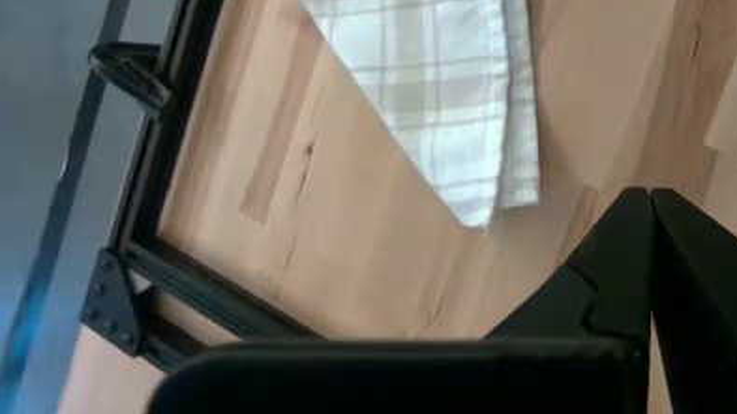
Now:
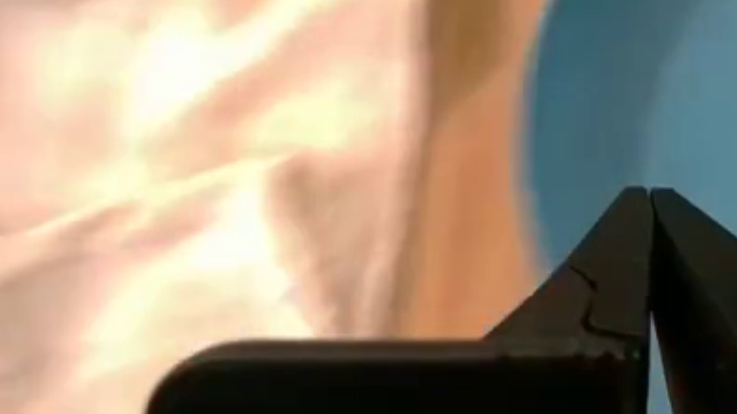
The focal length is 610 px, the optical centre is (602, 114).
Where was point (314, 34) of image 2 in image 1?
out of view
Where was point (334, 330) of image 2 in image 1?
out of view
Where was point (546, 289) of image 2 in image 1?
on the gripper
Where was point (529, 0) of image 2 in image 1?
out of view
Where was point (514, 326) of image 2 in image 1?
on the gripper
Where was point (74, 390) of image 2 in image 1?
out of view
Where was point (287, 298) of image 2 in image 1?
out of view
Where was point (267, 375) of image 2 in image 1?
on the gripper
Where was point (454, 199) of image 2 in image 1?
out of view
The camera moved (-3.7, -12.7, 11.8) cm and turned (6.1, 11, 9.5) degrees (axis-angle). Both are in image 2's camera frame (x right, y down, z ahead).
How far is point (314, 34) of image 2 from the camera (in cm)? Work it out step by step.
Match in image 1: out of view, so can't triangulate
Depth by eye ~ 24.7 cm
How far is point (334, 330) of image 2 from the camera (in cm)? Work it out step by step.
Match in image 1: out of view, so can't triangulate
Depth by eye ~ 23.5 cm
